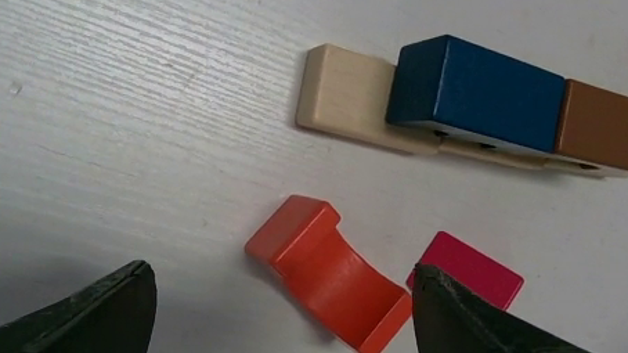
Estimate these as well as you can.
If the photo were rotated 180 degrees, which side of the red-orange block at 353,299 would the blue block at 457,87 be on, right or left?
left
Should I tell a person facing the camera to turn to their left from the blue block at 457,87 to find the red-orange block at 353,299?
no
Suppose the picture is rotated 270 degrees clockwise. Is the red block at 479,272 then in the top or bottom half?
top
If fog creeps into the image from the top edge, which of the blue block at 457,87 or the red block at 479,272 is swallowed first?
the blue block
